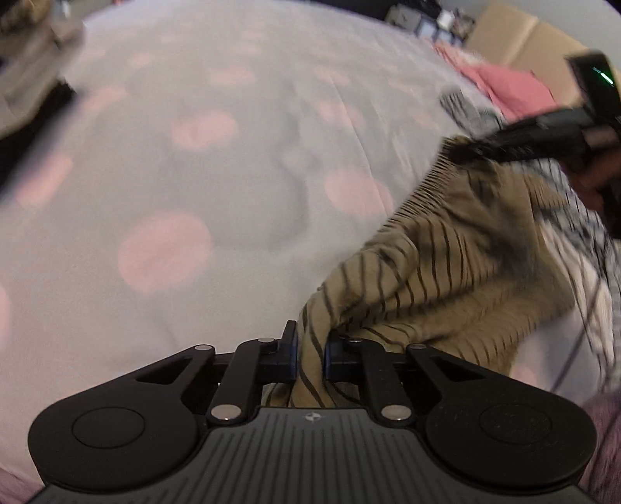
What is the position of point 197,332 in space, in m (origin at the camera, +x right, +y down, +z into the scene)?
(-0.074, 0.047, 0.172)

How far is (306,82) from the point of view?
391 mm

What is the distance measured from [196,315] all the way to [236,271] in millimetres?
44

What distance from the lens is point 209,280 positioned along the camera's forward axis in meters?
0.193

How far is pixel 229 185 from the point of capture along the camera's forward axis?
0.240 m

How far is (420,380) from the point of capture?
0.254 ft

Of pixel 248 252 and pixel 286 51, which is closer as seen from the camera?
pixel 248 252

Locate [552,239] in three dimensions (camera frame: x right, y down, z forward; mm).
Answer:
(406, -34, 363)

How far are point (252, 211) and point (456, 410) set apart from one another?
0.210 meters

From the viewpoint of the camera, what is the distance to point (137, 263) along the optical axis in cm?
18.2

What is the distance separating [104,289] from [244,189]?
0.142 m

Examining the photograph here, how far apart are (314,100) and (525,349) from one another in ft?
1.342

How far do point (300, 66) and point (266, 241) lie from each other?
1.253 ft

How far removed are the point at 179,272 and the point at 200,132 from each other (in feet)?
0.538

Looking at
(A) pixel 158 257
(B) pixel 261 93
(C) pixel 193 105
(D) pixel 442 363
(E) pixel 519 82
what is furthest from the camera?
(E) pixel 519 82

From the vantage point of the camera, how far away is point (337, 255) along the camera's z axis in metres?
0.233

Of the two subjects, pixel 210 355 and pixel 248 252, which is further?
pixel 248 252

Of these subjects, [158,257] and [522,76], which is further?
[522,76]

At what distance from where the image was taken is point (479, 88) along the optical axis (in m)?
0.824

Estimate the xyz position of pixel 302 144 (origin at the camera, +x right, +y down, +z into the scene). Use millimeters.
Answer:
(-11, -124, 297)

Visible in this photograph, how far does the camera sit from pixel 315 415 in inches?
2.38

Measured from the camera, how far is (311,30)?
61.4 cm

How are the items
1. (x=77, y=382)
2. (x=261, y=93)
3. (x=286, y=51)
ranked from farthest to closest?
1. (x=286, y=51)
2. (x=261, y=93)
3. (x=77, y=382)
